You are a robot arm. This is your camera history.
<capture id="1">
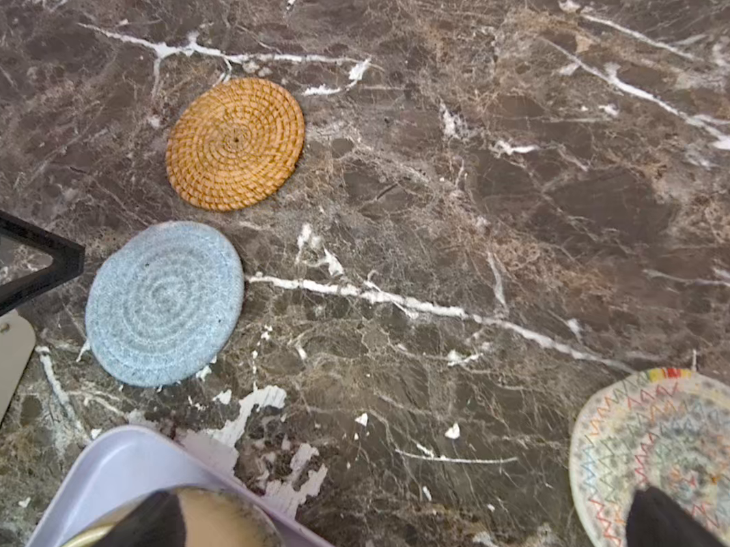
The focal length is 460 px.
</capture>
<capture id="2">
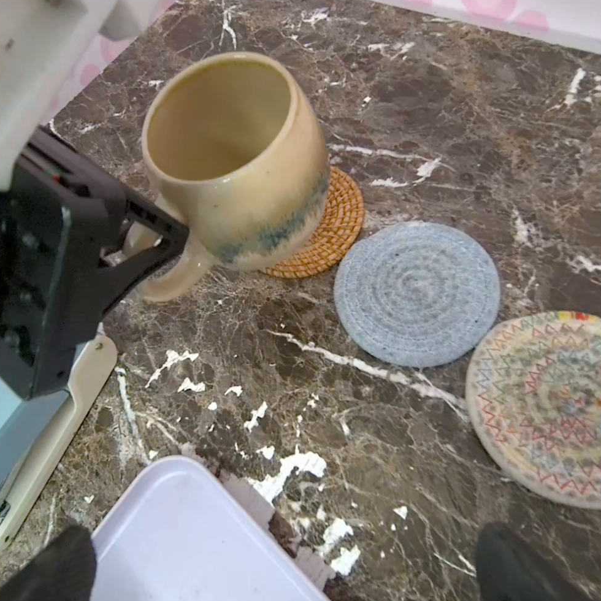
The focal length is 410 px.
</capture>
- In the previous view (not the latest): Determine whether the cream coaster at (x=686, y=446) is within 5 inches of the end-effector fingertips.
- No
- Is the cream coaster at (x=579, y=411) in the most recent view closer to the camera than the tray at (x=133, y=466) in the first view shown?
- Yes
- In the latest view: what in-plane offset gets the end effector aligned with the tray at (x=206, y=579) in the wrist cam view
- 1.7 inches to the left, 6.1 inches down
